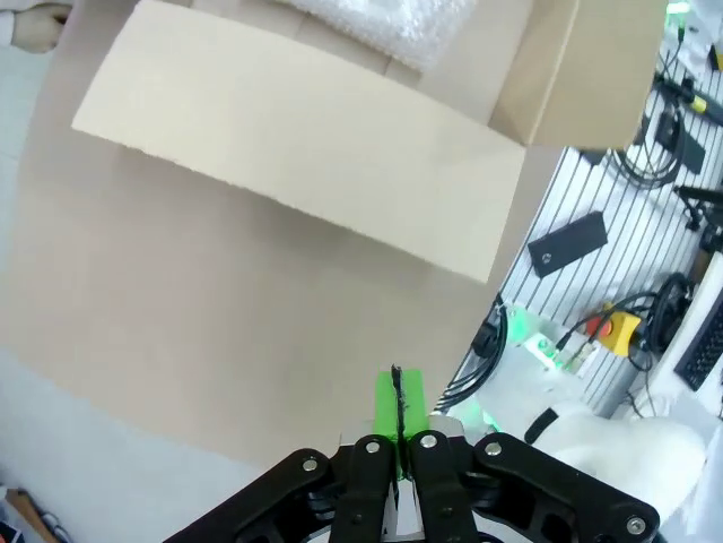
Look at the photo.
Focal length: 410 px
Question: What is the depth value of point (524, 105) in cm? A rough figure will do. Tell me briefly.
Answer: 33 cm.

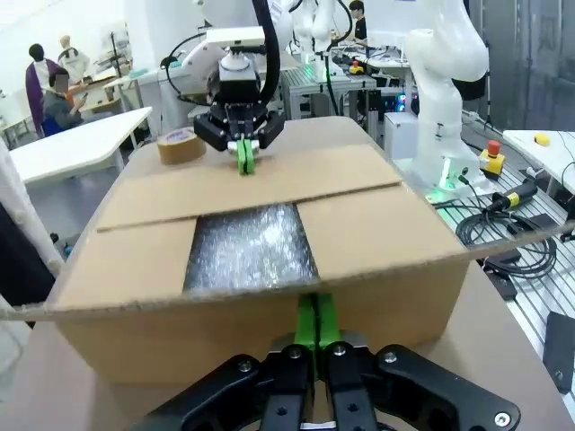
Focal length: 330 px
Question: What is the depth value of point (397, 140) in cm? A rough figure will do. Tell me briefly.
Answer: 196 cm.

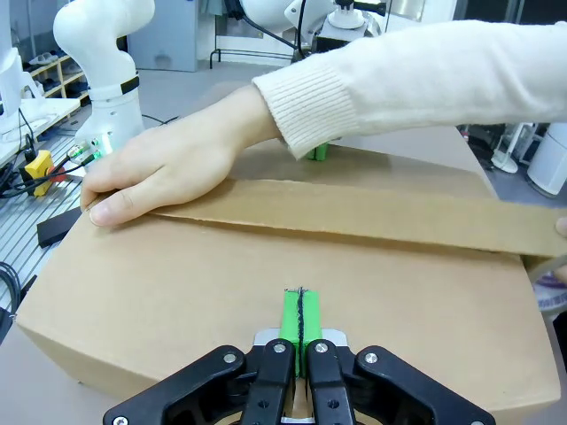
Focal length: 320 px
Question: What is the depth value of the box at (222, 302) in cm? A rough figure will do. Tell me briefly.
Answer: 16 cm.

